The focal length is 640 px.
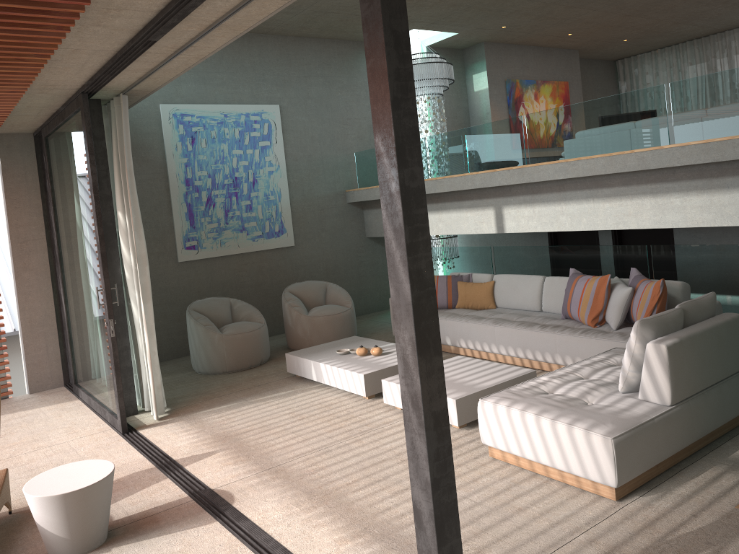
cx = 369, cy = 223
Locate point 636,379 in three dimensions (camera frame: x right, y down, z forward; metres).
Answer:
(1.65, 0.96, 3.93)

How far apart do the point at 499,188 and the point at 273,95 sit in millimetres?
3593

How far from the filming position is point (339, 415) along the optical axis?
5313mm

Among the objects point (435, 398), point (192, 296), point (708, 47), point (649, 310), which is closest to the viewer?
point (435, 398)

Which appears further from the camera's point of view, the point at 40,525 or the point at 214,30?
the point at 214,30

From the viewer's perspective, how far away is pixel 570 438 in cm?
355

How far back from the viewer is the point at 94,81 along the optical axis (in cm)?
502

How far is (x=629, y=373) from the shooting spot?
3934mm

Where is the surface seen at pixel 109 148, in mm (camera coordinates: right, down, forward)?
(-2499, -723, 6126)

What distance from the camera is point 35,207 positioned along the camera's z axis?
7.34 m

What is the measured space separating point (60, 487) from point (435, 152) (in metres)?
6.06

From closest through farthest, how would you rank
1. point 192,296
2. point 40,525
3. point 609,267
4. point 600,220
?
point 40,525, point 600,220, point 609,267, point 192,296

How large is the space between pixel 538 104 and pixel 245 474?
9.29 meters

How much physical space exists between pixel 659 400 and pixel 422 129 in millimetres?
6933

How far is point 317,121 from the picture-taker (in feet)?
31.5

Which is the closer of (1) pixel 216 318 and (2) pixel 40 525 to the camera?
(2) pixel 40 525

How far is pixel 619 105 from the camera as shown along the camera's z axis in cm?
623

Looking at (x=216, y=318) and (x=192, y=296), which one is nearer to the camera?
(x=216, y=318)

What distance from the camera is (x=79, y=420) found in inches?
238

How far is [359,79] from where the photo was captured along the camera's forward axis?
10.1 metres

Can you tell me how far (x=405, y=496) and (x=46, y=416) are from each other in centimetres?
425

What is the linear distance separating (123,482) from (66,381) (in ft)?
11.5

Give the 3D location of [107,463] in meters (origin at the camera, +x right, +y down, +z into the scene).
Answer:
(-1.54, 1.42, 3.76)
